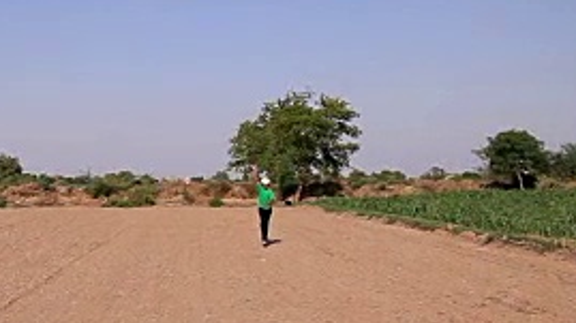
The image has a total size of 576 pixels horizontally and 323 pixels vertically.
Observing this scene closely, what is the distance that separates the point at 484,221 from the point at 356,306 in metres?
17.0

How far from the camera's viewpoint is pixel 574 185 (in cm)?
7312

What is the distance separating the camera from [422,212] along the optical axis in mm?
34757

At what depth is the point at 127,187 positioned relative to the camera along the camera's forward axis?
7103 cm

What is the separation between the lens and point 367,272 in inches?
629

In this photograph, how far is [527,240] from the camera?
21.0m

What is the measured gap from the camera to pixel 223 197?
68.6 meters

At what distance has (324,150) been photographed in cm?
6627

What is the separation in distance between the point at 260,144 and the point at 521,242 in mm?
47100

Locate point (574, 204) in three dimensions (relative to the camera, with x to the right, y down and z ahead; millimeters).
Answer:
(12216, 1876, 35984)

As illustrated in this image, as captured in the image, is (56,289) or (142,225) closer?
(56,289)

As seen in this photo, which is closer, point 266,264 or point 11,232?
point 266,264

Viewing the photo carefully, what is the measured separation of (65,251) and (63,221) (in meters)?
15.6

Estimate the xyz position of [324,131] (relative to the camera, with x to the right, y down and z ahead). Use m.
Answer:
(2.83, -2.53, 65.05)

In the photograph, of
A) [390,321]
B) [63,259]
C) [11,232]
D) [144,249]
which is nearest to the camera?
[390,321]

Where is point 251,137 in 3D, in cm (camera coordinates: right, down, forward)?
(-353, -215, 6946)

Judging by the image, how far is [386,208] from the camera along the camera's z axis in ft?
135

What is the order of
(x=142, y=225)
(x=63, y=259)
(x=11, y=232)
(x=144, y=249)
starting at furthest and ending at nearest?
(x=142, y=225) → (x=11, y=232) → (x=144, y=249) → (x=63, y=259)

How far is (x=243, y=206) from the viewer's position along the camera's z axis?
60031 mm

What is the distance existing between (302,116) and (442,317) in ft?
173

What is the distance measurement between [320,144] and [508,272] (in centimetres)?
4961

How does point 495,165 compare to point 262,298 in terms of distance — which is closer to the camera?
point 262,298

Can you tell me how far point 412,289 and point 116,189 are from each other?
58.7 metres
